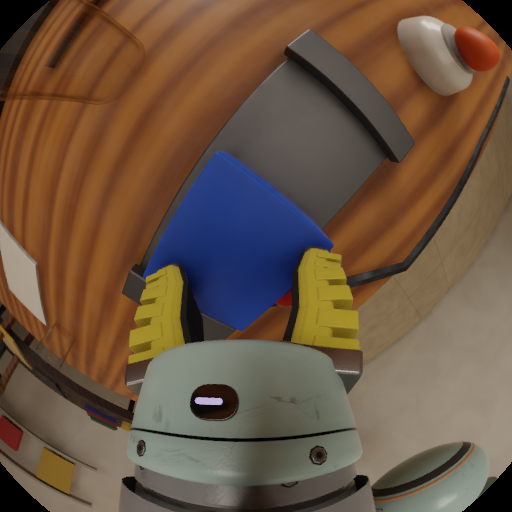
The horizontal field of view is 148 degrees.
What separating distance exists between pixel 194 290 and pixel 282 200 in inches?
3.27

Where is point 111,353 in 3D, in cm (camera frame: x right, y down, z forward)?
(-29.7, 20.0, 29.6)

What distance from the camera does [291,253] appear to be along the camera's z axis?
0.393 feet

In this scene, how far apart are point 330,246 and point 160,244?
10.6 cm

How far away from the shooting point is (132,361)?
0.055m

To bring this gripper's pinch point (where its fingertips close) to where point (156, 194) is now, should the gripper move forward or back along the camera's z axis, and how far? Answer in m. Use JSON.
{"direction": "forward", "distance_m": 0.044}

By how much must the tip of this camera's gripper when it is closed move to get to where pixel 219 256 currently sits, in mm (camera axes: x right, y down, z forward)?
(-15, -17, 2)

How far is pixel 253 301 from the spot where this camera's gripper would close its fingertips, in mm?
26

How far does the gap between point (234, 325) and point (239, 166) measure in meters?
0.116

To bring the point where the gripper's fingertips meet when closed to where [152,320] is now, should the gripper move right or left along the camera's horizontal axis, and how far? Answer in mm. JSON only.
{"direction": "left", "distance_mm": 37}

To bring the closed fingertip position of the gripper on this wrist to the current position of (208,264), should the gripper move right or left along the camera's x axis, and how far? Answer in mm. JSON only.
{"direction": "left", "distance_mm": 22}

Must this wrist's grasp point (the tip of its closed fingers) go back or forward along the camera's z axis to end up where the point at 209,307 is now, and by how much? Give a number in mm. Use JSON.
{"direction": "forward", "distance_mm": 23}

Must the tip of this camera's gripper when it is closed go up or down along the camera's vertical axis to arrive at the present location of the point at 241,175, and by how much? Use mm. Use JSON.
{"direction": "up", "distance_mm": 59}

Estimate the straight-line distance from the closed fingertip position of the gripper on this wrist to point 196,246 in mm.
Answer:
36

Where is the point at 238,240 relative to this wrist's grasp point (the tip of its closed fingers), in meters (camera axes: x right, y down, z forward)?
(-0.003, -0.026, -0.003)

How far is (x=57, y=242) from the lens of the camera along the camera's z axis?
0.174m

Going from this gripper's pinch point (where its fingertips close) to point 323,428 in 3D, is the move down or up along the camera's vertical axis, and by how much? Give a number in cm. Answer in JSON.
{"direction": "down", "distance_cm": 1.7}

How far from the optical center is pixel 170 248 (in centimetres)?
11.5

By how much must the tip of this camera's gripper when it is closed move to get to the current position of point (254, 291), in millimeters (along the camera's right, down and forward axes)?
(7, 7, 16)

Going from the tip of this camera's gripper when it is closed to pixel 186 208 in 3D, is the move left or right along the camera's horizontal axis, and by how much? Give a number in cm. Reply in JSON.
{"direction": "left", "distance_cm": 3.1}
